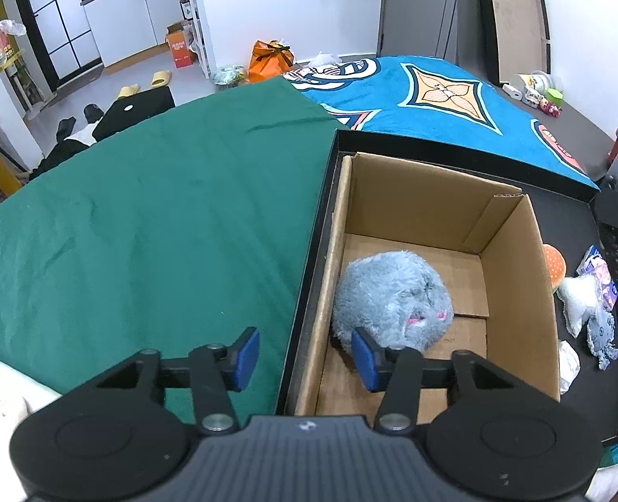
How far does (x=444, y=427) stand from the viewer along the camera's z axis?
5.3cm

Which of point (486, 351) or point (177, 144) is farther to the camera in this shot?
point (177, 144)

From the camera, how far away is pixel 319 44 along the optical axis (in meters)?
1.286

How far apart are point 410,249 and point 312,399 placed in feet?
0.581

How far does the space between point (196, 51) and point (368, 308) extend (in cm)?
190.2

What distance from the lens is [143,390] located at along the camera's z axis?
6.6 cm

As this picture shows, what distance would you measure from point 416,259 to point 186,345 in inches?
8.07

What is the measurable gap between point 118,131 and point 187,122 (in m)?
0.667

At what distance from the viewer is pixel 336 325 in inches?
7.35

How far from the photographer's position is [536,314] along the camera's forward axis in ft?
0.530

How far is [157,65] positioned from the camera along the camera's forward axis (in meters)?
1.670

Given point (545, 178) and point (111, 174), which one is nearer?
point (545, 178)

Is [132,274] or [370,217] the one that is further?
[132,274]

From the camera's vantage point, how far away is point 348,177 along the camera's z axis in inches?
8.05

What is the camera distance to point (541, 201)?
0.315m

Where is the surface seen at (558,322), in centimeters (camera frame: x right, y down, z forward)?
(26.6, 7.3, 23.2)

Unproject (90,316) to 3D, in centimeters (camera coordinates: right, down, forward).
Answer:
(-23.9, 6.9, 26.2)

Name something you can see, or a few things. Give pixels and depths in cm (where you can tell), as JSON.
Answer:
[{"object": "white plush", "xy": [581, 299]}, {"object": "blue patterned cloth", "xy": [432, 100], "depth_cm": 45.0}, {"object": "burger plush", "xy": [554, 263], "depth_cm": 23.4}, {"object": "round grey plush", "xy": [392, 303], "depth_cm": 16.6}, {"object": "black tray", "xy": [310, 255], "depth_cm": 26.3}, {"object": "cardboard box", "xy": [514, 255], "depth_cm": 20.4}]
